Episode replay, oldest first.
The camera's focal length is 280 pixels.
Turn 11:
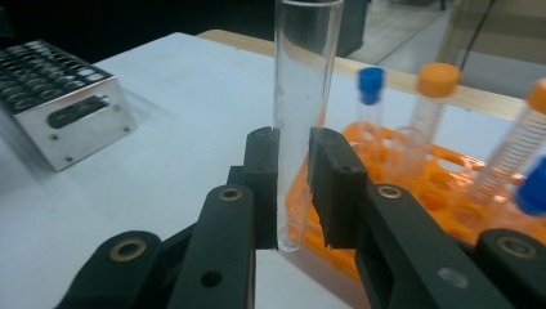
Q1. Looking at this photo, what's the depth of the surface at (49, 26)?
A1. Approx. 62.2 cm.

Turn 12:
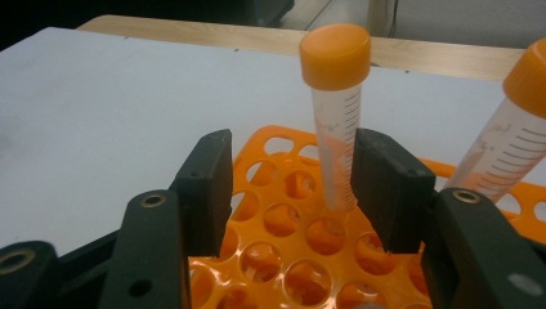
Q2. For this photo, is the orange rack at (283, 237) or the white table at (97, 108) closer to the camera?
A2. The orange rack.

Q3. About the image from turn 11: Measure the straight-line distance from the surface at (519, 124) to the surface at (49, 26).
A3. Approx. 83.5 cm.

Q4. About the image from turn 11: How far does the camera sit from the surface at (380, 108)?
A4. Approx. 17.9 cm.

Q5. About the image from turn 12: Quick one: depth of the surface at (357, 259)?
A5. Approx. 12.1 cm.

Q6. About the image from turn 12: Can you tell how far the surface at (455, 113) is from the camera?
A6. Approx. 23.3 cm.

